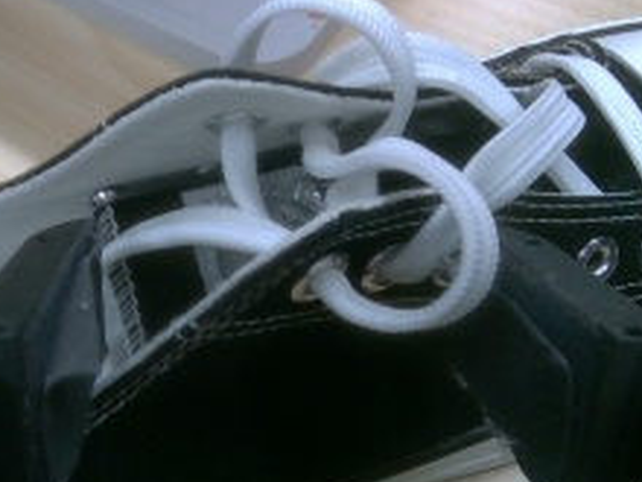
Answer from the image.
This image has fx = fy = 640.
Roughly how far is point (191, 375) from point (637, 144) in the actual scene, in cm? 9.9 centimeters
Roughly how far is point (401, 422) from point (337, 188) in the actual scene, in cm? 4.5 centimeters
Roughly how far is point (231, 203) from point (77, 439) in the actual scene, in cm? 5.0 centimeters
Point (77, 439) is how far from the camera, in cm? 7.5 centimeters
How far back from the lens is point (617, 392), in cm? 7.1 centimeters
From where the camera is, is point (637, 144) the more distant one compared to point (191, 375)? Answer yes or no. yes
